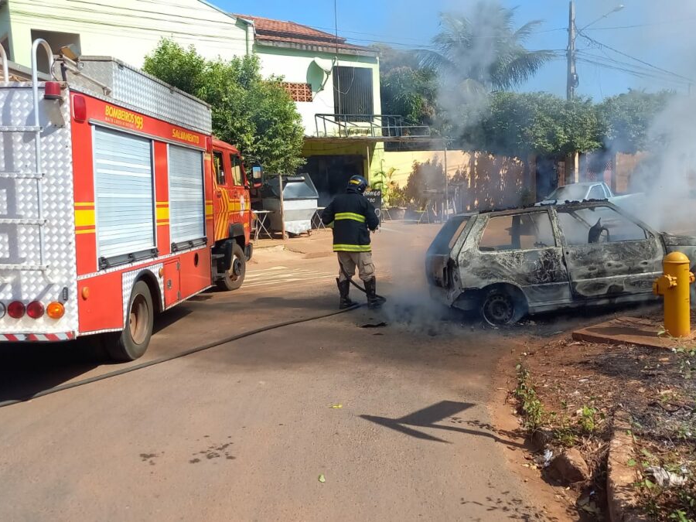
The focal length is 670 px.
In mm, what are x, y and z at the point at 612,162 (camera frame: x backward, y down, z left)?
(-20345, -3018, -8135)

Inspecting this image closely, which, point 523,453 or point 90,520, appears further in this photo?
point 523,453

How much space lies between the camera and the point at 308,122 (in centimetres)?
2307

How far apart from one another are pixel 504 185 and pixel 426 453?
65.4 ft

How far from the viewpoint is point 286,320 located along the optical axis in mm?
8363

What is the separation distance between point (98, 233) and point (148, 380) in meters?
1.35

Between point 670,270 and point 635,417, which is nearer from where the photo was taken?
point 635,417

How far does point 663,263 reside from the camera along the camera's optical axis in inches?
238

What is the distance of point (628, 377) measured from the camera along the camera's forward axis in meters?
5.02

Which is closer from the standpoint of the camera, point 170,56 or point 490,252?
point 490,252

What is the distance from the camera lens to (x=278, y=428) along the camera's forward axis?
463 cm

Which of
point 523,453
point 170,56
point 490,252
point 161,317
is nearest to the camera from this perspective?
point 523,453

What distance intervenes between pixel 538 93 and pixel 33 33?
46.1ft

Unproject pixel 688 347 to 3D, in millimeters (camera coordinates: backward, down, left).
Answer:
(-5440, 714, -2809)

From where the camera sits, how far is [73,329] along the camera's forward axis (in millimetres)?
5220

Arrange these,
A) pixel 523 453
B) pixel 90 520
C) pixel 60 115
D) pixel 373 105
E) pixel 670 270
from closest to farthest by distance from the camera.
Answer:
pixel 90 520
pixel 523 453
pixel 60 115
pixel 670 270
pixel 373 105

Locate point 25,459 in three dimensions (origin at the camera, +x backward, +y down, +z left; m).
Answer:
(-4.23, 1.23, 1.99)

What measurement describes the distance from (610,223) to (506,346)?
2.16 metres

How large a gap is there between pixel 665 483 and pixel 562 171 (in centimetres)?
1927

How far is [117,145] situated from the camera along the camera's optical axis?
6008 mm

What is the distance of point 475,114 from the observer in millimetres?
16190

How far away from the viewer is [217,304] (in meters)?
9.88

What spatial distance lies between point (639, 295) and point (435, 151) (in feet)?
60.9
